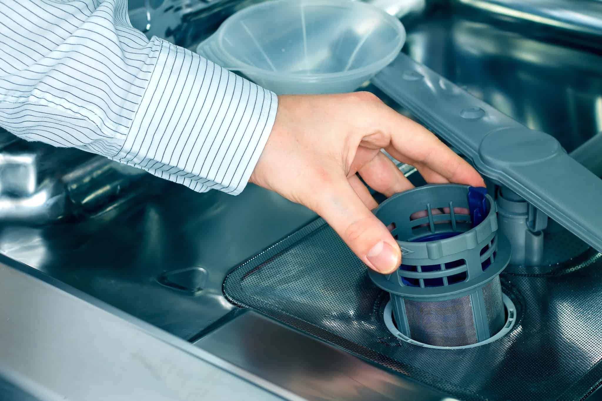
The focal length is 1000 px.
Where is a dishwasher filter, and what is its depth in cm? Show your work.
Pixel: (445, 266)
Opposite edges: (439, 185), (451, 346)
Span in pixels = √((451 - 439)² + (346 - 185)²) = 161 px
Real span ≈ 9.7 cm
Depth = focal length · real span / span in pixels = 1000 · 9.7 / 161 = 60.2 cm
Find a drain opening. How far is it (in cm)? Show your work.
Pixel: (497, 336)
Opposite edges: (387, 329), (515, 321)
Span in pixels = √((515 - 387)² + (329 - 321)²) = 128 px
Real span ≈ 8.1 cm
Depth = focal length · real span / span in pixels = 1000 · 8.1 / 128 = 63.3 cm
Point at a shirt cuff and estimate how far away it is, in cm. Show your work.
Pixel: (198, 124)
Opposite edges: (142, 98), (262, 150)
Span in pixels = √((262 - 142)² + (150 - 98)²) = 131 px
Real span ≈ 8.1 cm
Depth = focal length · real span / span in pixels = 1000 · 8.1 / 131 = 61.8 cm
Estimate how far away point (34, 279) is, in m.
0.563
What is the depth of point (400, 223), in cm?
62.9
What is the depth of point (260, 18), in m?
0.823
